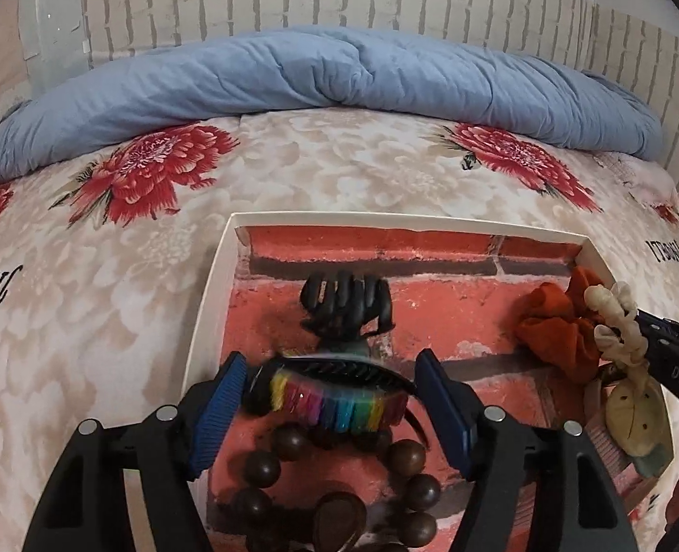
How far is the floral bedspread at <92, 287> away from the folded blue duvet at <321, 78>?
=> 43.5 cm
Guess how far the white box at <209, 307> is from the lens.
=> 14.6 cm
What's the z-distance of the folded blue duvet at <321, 78> from the camera?
=> 40.1 cm
What's the extra depth of the floral bedspread at <92, 287> beyond the blurred rainbow hair clip at <330, 400>?
=> 7.0 cm
dist pixel <550, 196> to pixel <549, 163>?
=> 16.9 cm
